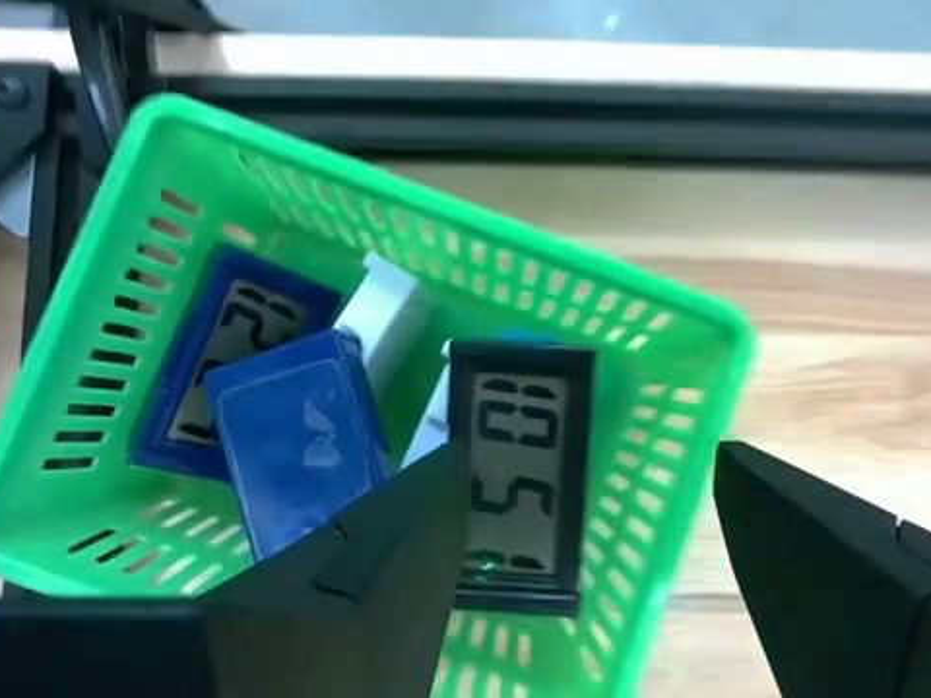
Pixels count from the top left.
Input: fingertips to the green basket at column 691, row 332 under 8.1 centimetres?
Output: Yep
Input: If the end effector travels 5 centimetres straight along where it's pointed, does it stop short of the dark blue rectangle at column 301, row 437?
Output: Nope
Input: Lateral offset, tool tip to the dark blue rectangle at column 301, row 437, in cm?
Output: Close to 6.4 centimetres to the left.
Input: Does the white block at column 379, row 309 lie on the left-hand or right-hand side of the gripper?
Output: It's left for the white block at column 379, row 309.
